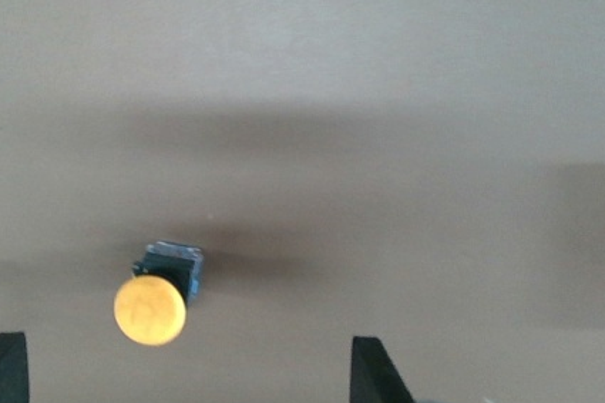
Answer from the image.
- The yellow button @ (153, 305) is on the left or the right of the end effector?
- Left.
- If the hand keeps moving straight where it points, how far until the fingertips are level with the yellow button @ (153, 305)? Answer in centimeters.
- 12.7 centimeters.
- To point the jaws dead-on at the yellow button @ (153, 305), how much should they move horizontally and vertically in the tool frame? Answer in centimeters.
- Left 3.0 centimeters, then down 3.8 centimeters.
